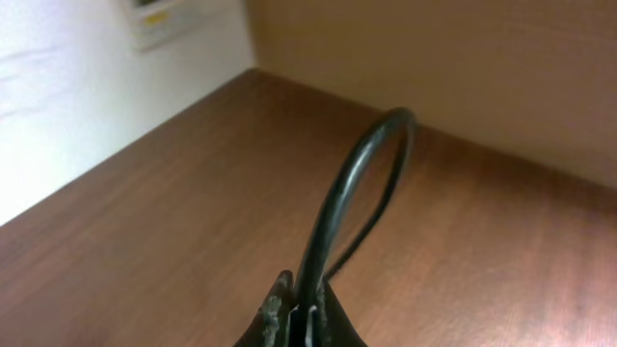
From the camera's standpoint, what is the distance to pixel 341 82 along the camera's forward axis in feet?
1.986

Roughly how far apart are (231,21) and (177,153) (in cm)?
29.9

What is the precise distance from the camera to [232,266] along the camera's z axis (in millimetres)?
382

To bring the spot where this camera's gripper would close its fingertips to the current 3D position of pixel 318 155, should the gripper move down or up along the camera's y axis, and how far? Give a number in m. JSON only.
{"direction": "up", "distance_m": 0.063}

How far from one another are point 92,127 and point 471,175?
1.945 feet

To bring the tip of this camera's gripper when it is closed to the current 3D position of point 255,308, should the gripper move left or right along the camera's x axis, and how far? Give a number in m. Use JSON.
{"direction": "left", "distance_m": 0.055}

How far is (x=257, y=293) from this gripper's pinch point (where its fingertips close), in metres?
0.286

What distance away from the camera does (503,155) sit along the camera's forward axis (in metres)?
0.481

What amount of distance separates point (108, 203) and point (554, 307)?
58.2 cm

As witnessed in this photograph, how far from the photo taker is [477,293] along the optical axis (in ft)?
1.116

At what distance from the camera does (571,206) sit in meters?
0.409

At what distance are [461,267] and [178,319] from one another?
1.067 feet

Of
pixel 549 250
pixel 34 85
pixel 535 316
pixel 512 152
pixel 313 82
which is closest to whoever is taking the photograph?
pixel 535 316

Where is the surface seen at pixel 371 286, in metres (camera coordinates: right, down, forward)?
(0.075, 0.129, 0.354)

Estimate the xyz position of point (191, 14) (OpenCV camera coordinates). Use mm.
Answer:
(-203, -280, 551)

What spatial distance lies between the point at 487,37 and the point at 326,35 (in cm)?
26.3

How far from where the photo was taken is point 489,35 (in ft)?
1.358

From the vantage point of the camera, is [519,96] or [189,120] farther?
[189,120]

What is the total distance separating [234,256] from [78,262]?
205 millimetres

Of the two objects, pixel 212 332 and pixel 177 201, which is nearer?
pixel 212 332

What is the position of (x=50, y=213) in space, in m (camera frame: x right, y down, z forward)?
(-0.378, 0.060, 0.459)

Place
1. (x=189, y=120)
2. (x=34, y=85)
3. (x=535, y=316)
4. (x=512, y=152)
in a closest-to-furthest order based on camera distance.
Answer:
(x=535, y=316) → (x=34, y=85) → (x=512, y=152) → (x=189, y=120)

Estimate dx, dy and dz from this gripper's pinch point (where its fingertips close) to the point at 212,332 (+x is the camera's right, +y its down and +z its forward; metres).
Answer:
(-0.099, 0.134, 0.236)

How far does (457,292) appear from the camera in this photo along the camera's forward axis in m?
0.342

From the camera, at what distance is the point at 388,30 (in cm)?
49.1

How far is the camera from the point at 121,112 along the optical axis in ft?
1.726

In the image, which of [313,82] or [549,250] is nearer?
[549,250]
